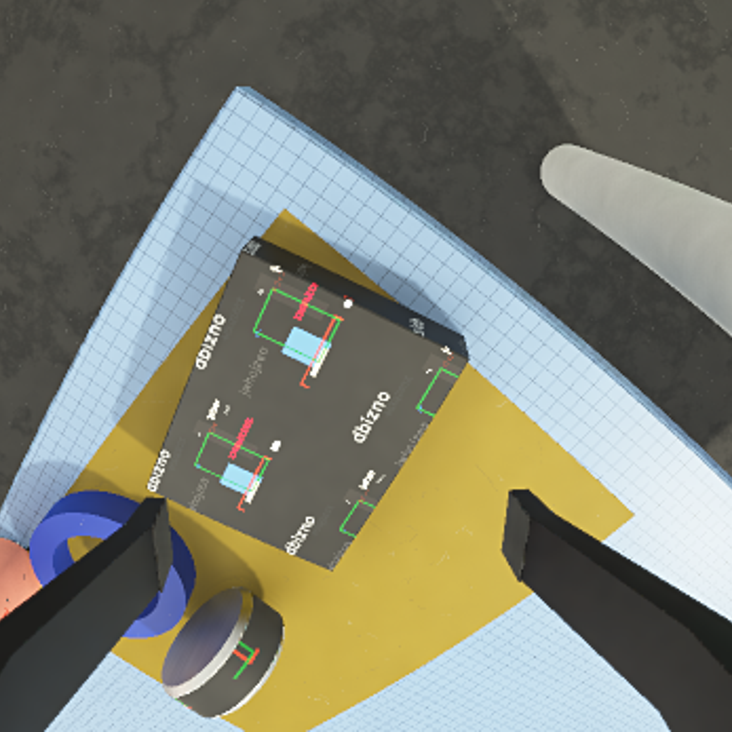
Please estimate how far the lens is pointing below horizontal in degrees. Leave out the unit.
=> 65
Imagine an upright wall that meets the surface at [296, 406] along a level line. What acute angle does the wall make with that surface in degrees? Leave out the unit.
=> 90
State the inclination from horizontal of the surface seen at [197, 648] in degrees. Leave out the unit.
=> 90
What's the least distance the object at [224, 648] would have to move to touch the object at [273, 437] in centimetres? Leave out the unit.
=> 4.6
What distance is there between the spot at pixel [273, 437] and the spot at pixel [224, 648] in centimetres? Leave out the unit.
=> 12.9
